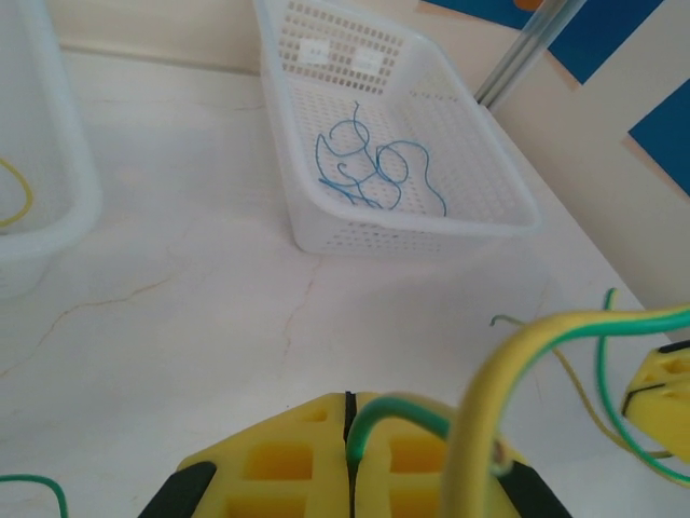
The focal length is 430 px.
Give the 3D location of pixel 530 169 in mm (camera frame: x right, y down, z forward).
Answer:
(317, -151, 722)

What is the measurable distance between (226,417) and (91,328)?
11.0 centimetres

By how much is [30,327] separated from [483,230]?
1.125 ft

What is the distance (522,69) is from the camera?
760mm

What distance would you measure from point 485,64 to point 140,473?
793 millimetres

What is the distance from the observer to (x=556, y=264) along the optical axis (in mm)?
581

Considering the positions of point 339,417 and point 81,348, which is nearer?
point 339,417

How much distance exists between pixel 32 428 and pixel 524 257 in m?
0.532

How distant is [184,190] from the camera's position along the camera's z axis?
38.5cm

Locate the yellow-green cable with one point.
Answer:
(485, 389)

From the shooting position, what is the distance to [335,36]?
1.744 feet

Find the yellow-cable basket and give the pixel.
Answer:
(65, 163)

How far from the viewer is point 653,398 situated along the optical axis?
0.185 m

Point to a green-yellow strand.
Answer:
(466, 453)

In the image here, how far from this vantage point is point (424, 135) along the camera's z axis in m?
0.553

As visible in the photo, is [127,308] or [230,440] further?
[127,308]

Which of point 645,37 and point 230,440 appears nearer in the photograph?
point 230,440

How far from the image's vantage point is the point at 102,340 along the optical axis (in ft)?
0.931

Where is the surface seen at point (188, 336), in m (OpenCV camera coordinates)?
(-0.116, 0.057, 0.310)

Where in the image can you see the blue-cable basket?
[411,239]

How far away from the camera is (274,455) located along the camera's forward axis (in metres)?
0.073
